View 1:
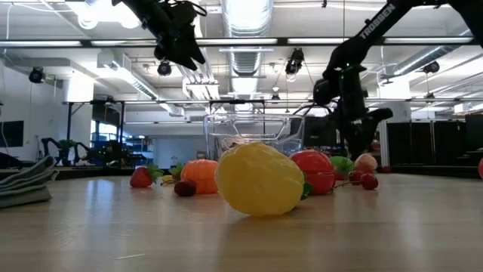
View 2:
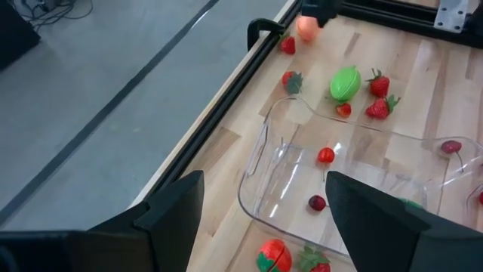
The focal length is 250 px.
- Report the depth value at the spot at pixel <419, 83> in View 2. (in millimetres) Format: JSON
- {"estimate_mm": 455}
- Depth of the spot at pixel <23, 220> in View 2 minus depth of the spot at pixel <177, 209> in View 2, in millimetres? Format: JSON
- {"estimate_mm": 1208}
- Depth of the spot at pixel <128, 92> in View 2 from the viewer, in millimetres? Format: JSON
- {"estimate_mm": 1674}
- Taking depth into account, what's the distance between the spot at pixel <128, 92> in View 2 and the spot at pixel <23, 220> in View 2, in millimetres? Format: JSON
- {"estimate_mm": 925}
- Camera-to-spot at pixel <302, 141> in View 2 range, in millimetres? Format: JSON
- {"estimate_mm": 412}
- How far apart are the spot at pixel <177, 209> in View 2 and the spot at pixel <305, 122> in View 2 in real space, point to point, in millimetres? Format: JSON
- {"estimate_mm": 383}
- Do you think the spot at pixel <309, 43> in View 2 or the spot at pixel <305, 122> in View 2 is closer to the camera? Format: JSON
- {"estimate": "spot at pixel <305, 122> in View 2"}
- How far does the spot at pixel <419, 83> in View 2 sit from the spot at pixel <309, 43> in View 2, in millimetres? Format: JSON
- {"estimate_mm": 225}
